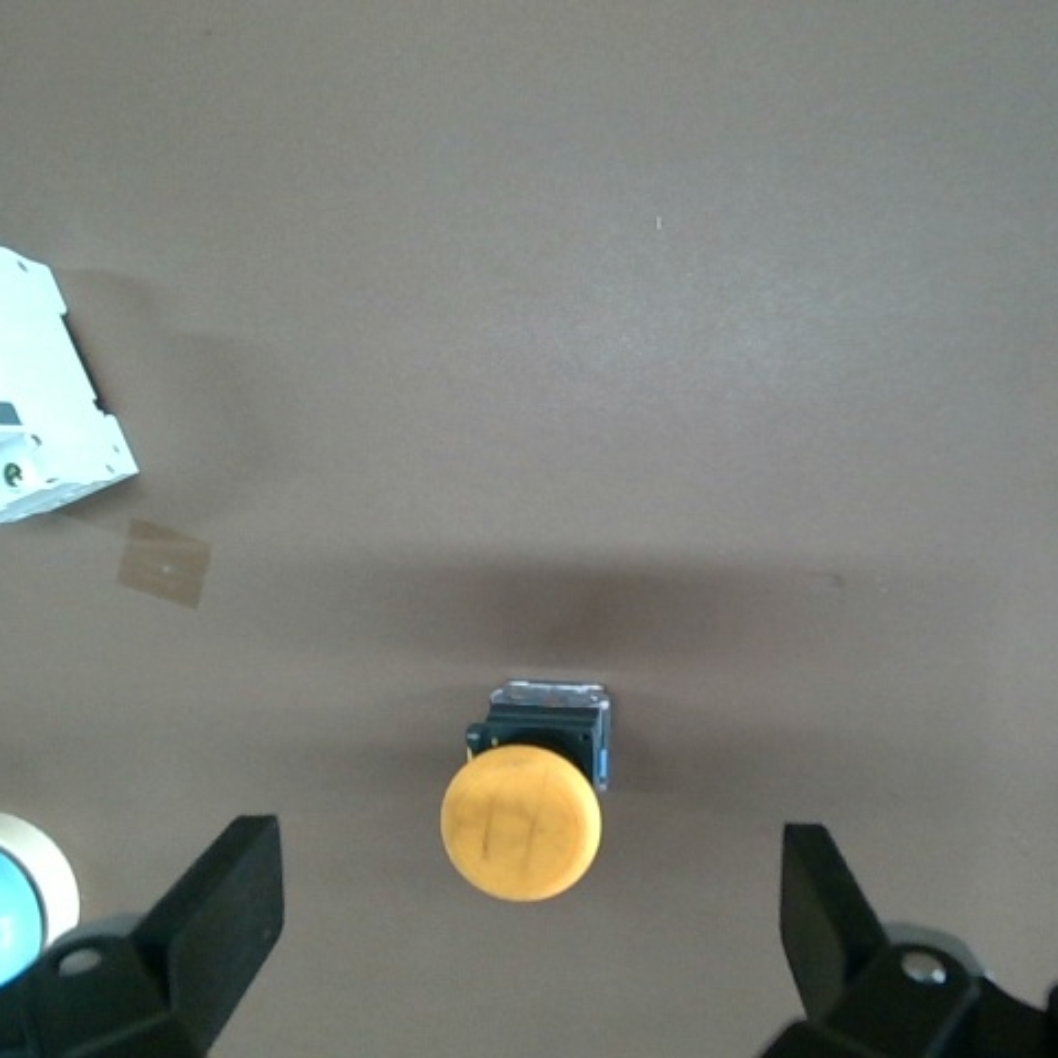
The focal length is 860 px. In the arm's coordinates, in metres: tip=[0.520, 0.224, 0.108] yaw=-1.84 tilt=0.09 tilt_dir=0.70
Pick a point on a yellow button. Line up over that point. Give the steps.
Yellow button: at (519, 821)
Spot straight below the gripper: (562, 769)
Offset right in the image ≈ -0.010 m
Offset up in the image ≈ -0.012 m
Image right, in the arm's axes = (cos(yaw), sin(yaw)) = (cos(-1.84), sin(-1.84)) = (-0.266, -0.964)
Image up, in the arm's axes = (-sin(yaw), cos(yaw)) = (0.964, -0.266)
Move = offset right × image right + offset up × image up = -0.010 × (-0.266, -0.964) + (-0.012) × (0.964, -0.266) = (-0.009, 0.013) m
New position = tip + move = (0.520, 0.224) + (-0.009, 0.013) = (0.511, 0.237) m
Distance to move = √((-0.009)² + 0.013²) = 0.016 m
Already lined up (within 0.02 m)? 0.016 < 0.02, so yes
